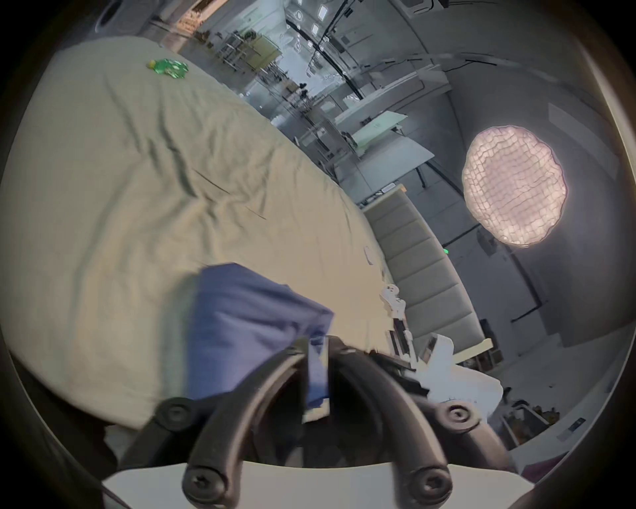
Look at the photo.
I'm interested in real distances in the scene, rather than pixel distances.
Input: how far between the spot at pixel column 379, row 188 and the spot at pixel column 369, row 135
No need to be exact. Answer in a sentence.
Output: Between the spot at pixel column 379, row 188 and the spot at pixel column 369, row 135, the distance is 168 centimeters.
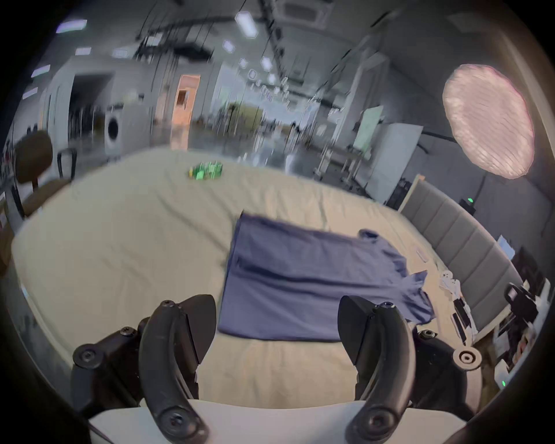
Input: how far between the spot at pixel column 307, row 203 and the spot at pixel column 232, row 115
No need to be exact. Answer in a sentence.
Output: Between the spot at pixel column 307, row 203 and the spot at pixel column 232, row 115, the distance is 610 centimeters.
